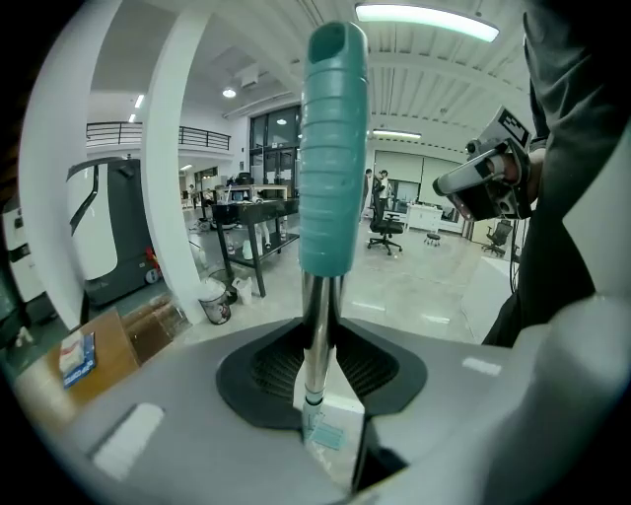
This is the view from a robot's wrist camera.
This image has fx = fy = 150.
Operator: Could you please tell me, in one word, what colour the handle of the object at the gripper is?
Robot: Teal
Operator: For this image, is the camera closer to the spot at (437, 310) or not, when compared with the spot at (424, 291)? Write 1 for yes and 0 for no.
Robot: 1
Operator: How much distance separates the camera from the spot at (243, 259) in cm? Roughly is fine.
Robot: Approx. 126 cm
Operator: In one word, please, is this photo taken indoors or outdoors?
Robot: Indoors
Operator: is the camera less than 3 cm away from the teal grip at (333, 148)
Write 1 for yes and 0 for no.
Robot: 0
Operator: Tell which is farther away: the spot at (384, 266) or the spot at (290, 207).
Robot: The spot at (384, 266)
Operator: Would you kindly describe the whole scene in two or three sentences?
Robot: A ribbed teal handle on a shiny metal shaft stands upright in the centre, by the dark jaws of a gripper. Behind it is a large, bright room with white pillars, a dark workbench, office chairs and a pale, shiny floor. On the right, someone in dark clothing is holding a device, and more people can be seen in the distance.
